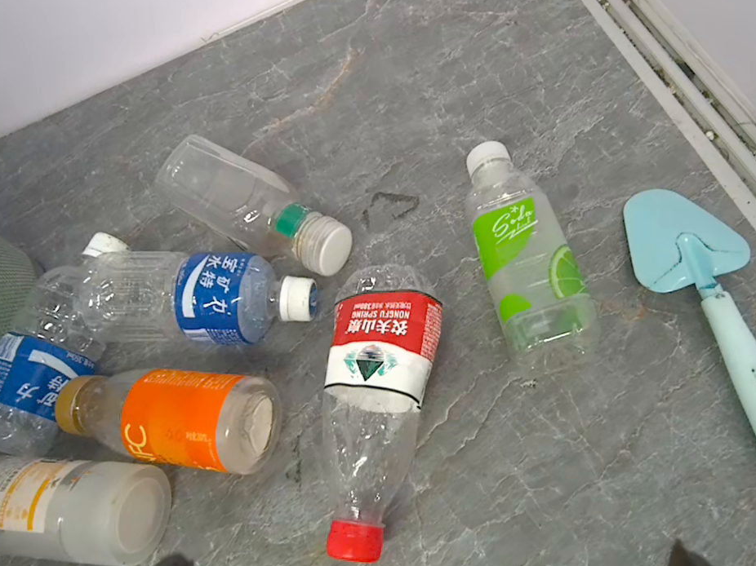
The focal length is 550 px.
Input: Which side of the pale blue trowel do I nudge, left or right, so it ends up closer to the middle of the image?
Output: Right.
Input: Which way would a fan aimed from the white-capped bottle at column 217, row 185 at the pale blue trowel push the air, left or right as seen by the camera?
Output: Right.
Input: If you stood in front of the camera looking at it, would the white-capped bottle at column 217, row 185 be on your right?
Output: Yes.
